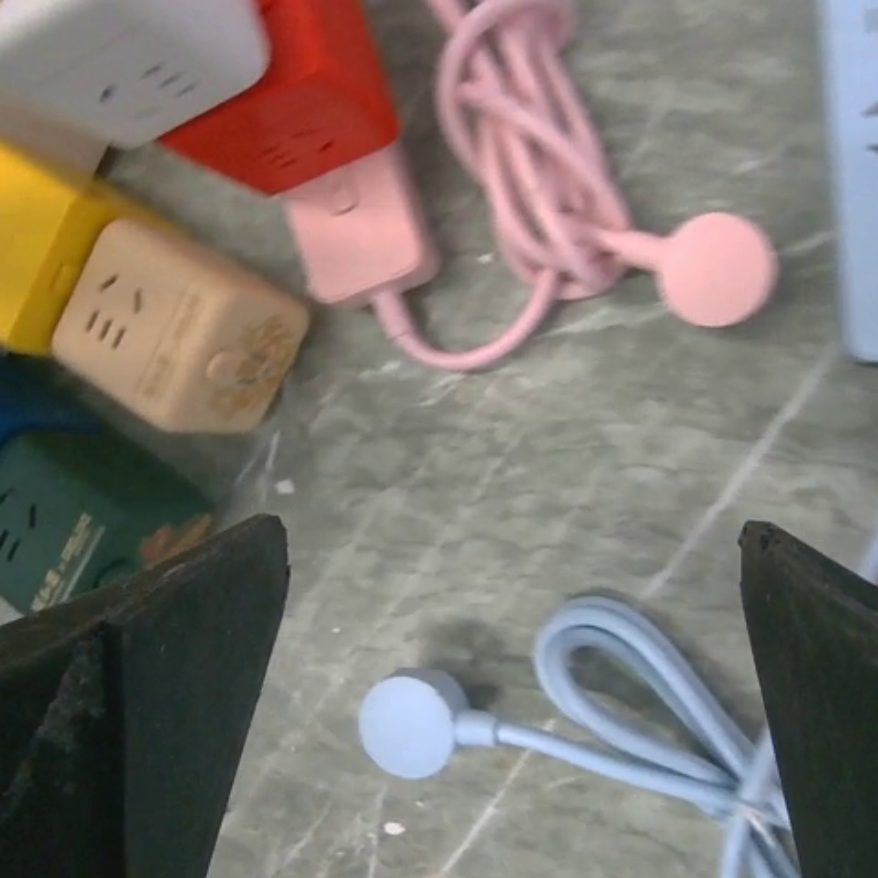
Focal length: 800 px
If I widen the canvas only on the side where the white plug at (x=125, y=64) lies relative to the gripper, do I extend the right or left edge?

Left.

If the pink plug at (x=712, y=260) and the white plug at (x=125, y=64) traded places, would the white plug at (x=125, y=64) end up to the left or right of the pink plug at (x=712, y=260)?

Right.

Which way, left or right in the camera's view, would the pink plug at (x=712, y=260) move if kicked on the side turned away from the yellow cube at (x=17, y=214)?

Left.

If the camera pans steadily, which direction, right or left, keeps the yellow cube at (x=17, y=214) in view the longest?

Left.

